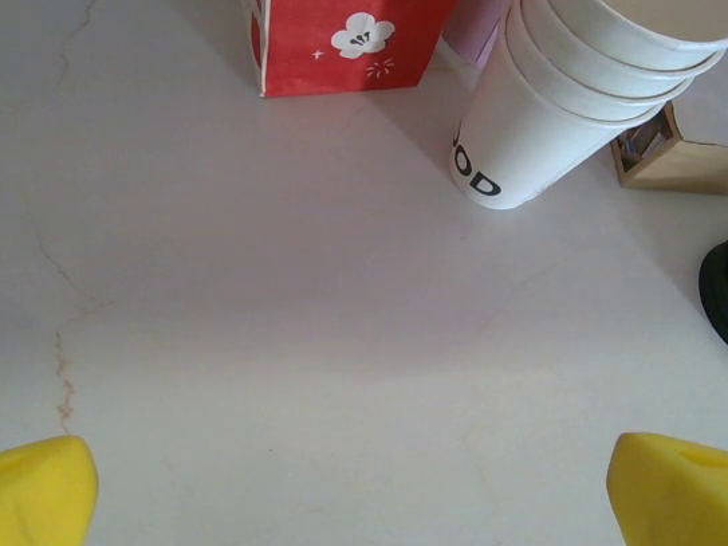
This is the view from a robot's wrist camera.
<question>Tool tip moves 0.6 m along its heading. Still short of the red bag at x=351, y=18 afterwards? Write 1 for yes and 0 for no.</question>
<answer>0</answer>
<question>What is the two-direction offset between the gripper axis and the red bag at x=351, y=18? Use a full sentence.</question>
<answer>The alignment correction needed for the red bag at x=351, y=18 in the gripper's own frame is 0.002 m right and 0.070 m up.</answer>
